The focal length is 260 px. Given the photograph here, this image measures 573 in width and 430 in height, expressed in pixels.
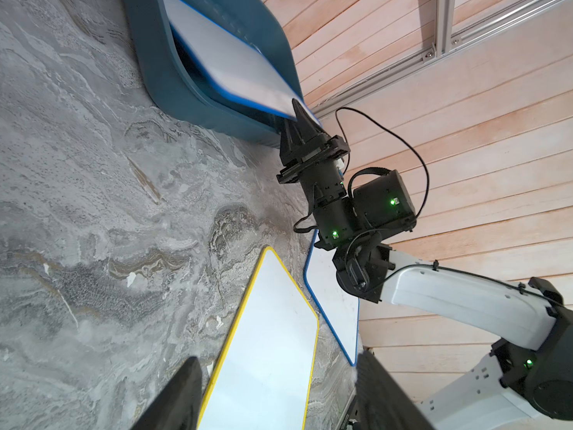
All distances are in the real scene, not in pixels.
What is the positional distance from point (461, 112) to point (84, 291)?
85.8 cm

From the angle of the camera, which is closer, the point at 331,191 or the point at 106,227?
the point at 106,227

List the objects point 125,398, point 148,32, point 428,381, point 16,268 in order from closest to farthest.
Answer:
point 16,268, point 125,398, point 148,32, point 428,381

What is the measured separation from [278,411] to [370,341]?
53.2cm

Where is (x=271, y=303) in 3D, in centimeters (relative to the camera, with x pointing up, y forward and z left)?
(-12.8, 40.1, 2.5)

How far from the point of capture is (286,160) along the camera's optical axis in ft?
1.164

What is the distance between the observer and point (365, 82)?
786 mm

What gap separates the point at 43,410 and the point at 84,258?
0.096 meters

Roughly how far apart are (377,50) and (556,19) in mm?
390

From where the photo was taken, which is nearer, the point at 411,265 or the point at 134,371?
the point at 134,371

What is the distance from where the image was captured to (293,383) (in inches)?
15.92

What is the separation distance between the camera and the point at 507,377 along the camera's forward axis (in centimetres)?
32.5

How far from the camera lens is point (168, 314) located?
0.255 meters

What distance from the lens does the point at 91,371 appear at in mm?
192

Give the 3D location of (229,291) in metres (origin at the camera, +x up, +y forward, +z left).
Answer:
(-0.093, 0.333, 0.074)

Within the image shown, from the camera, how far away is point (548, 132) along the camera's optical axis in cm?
62.5

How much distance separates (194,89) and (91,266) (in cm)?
18.0

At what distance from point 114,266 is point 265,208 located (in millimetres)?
264

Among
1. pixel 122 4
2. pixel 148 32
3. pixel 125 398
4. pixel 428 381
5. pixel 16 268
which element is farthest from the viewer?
pixel 428 381

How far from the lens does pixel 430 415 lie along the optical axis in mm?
406

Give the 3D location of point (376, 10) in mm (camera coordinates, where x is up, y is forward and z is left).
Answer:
(410, 563, -192)

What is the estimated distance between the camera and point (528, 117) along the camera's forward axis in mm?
640

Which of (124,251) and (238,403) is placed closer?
(124,251)
